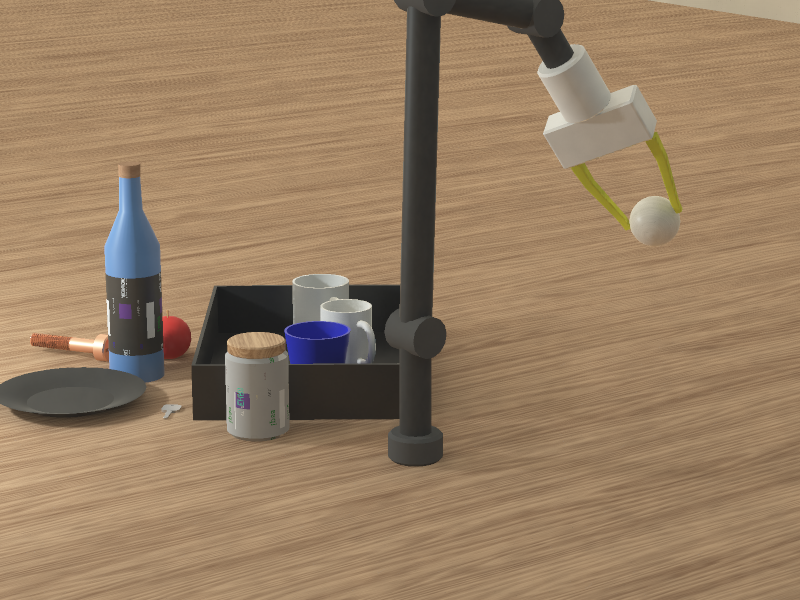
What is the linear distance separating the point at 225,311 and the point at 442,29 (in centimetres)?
328.7

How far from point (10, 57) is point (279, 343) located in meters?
3.32

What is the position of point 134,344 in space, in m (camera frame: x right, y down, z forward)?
(-0.364, 0.061, 2.813)

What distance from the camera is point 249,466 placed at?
2507 millimetres

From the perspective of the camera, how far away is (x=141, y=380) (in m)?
2.78

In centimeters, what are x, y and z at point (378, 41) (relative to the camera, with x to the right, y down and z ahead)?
(-6.3, -75.2, 596.3)

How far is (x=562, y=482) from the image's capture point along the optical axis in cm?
245.1

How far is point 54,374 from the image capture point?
2820 mm

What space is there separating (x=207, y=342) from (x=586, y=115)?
25.12 inches

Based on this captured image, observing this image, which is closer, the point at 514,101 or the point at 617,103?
the point at 617,103

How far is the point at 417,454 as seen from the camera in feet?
8.19

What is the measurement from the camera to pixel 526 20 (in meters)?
2.52

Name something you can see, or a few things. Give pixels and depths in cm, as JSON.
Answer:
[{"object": "plate", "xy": [70, 391], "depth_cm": 278.1}, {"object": "bolt", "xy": [74, 344], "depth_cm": 293.3}]

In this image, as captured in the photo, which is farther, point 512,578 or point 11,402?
point 11,402

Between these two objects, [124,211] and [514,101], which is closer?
[124,211]

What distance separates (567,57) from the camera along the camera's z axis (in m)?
2.57

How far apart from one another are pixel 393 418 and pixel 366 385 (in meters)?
0.06

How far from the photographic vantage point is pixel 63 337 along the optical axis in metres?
2.94
